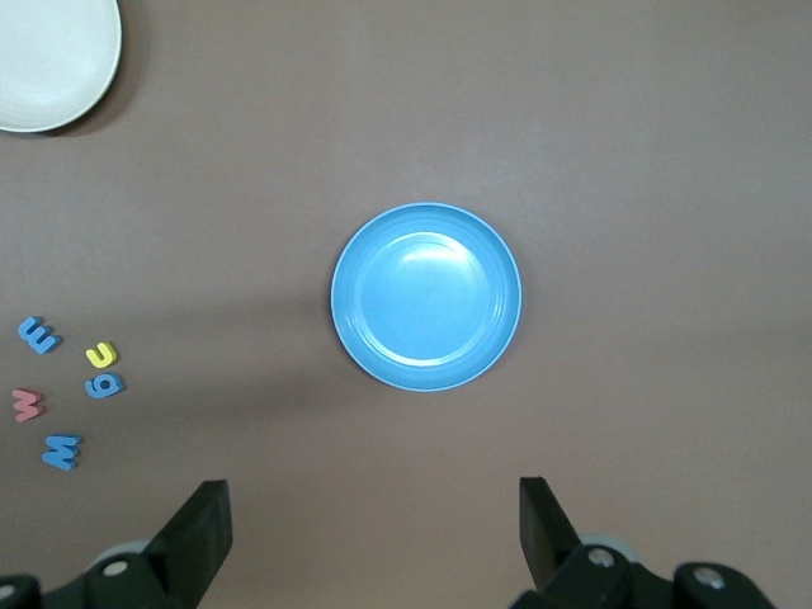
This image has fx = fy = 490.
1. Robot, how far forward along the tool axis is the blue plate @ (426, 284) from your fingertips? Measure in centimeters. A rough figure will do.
37 cm.
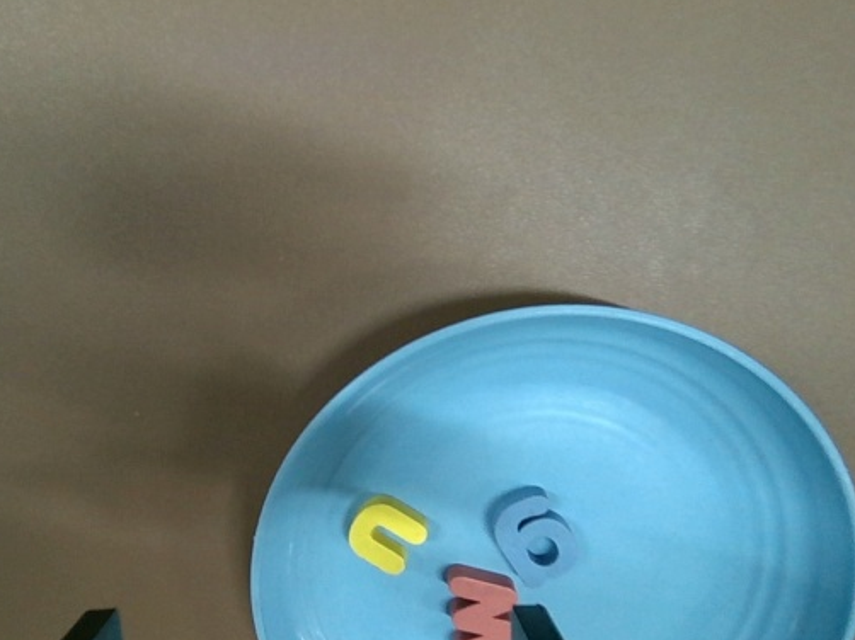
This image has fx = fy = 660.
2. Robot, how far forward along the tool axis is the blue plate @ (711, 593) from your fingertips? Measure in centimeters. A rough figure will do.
7 cm.
